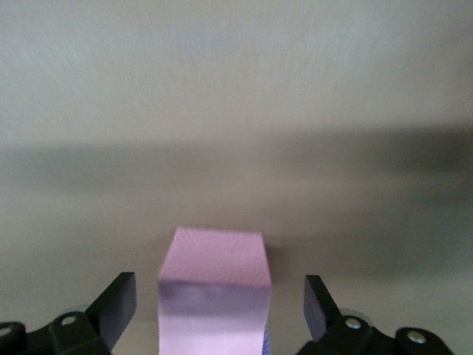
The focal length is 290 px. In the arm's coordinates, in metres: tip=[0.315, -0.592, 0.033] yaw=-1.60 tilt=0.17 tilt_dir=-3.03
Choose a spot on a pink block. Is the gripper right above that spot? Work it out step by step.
Pink block: at (215, 284)
Where the gripper would land: (220, 289)
Offset right in the image ≈ -0.001 m
Offset up in the image ≈ 0.016 m
Image right, in the arm's axes = (cos(yaw), sin(yaw)) = (cos(-1.60), sin(-1.60)) = (-0.029, -1.000)
Image up, in the arm's axes = (-sin(yaw), cos(yaw)) = (1.000, -0.029)
Move = offset right × image right + offset up × image up = -0.001 × (-0.029, -1.000) + 0.016 × (1.000, -0.029) = (0.016, 0.001) m
Target = tip + move = (0.315, -0.592) + (0.016, 0.001) = (0.331, -0.591) m
Length of the move = √(0.016² + 0.001²) = 0.016 m
Lined up (within 0.02 m)? 0.016 < 0.02, so yes
